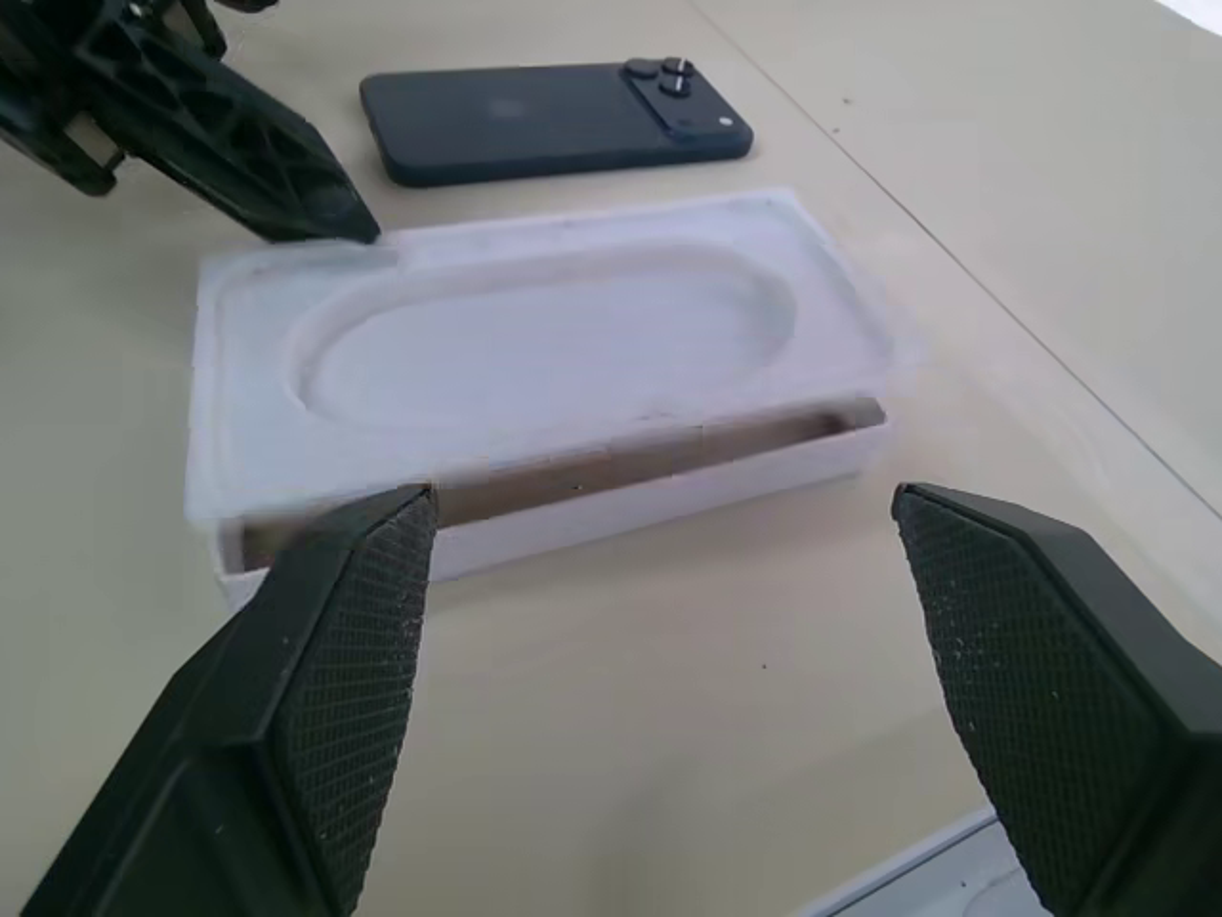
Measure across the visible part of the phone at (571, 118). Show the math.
Actual size ≈ 16.0 cm
Endpoints: (373, 132), (729, 108)
Size in the image = √((729 − 373)² + (132 − 108)²) = 357 px
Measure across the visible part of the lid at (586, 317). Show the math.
Actual size ≈ 17.6 cm
Endpoints: (193, 395), (842, 268)
Size in the image = √((842 − 193)² + (395 − 268)²) = 661 px
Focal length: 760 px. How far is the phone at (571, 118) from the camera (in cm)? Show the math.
Distance = focal length × actual size ÷ size in the image = 760 × 16.0 ÷ 357 = 34.1 cm
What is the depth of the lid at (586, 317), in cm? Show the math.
Distance = focal length × actual size ÷ size in the image = 760 × 17.6 ÷ 661 = 20.2 cm
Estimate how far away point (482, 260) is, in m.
0.208
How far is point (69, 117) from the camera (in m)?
0.175
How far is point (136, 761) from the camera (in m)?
0.056
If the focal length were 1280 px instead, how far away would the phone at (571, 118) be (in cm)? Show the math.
Distance = focal length × actual size ÷ size in the image = 1280 × 16.0 ÷ 357 = 57.4 cm
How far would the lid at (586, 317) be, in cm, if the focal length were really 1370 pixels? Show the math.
Distance = focal length × actual size ÷ size in the image = 1370 × 17.6 ÷ 661 = 36.5 cm
